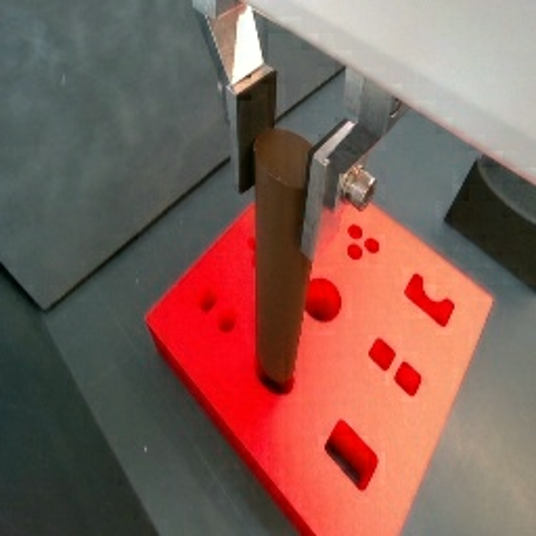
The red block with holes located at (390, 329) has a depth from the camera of 11.4 inches.
